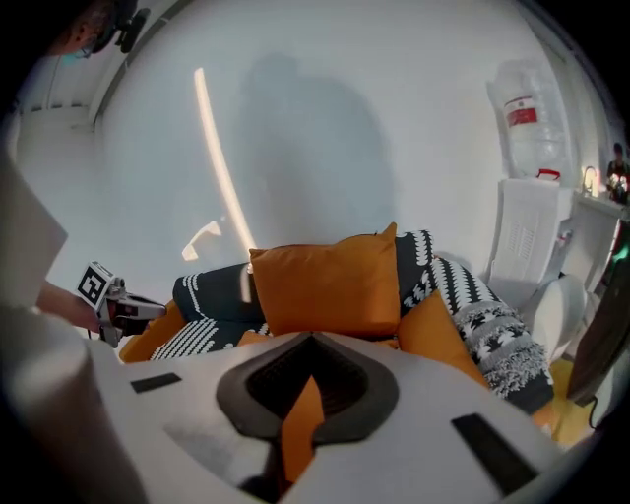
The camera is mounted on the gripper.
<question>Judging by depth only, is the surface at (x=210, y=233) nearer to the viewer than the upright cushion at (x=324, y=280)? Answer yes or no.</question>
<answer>No</answer>
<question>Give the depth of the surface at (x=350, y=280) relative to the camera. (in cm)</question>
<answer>40.1 centimetres</answer>
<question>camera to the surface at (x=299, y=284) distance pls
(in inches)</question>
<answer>17.7 inches</answer>
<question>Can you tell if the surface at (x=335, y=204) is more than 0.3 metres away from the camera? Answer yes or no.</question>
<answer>Yes</answer>
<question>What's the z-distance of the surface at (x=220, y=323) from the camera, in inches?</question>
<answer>30.1 inches</answer>
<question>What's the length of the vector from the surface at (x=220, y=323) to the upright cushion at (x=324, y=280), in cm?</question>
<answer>75.3 centimetres</answer>
